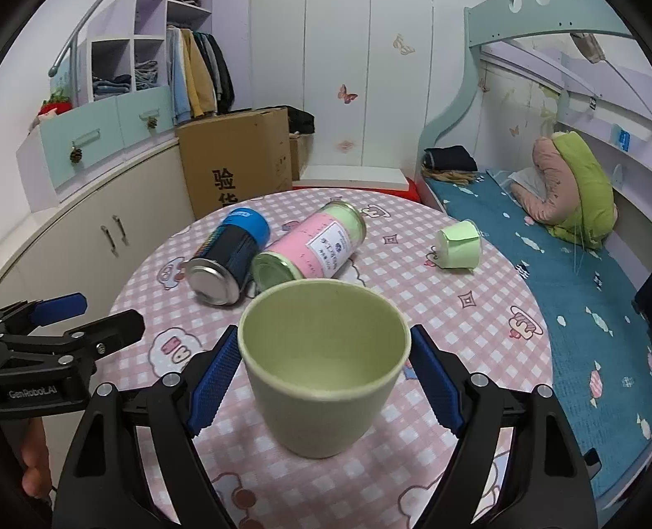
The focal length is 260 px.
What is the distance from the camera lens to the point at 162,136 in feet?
3.079

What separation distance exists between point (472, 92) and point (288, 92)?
1.219 metres

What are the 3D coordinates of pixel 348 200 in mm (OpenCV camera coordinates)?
(43, -123, 475)

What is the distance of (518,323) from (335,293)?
246 millimetres

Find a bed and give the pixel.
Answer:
(573, 284)

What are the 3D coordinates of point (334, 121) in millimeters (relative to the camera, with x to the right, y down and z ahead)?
(58, -939, 1486)

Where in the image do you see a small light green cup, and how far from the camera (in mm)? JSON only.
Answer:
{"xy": [459, 244], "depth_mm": 277}

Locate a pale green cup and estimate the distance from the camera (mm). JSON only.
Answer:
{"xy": [320, 367], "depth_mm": 151}

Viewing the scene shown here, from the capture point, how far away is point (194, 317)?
25.2 cm

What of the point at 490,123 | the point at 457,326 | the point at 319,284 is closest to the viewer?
the point at 319,284

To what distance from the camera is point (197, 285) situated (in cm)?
24.3

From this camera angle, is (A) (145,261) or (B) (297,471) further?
(A) (145,261)

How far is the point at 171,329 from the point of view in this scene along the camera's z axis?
23.5 centimetres

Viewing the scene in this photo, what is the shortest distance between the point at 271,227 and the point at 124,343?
1.039 ft

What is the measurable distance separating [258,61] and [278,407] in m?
1.837

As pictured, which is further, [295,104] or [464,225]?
[295,104]

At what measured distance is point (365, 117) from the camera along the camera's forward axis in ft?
4.764

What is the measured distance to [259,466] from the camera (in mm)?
139

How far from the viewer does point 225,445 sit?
0.149 m

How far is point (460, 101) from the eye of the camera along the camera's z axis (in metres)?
1.241
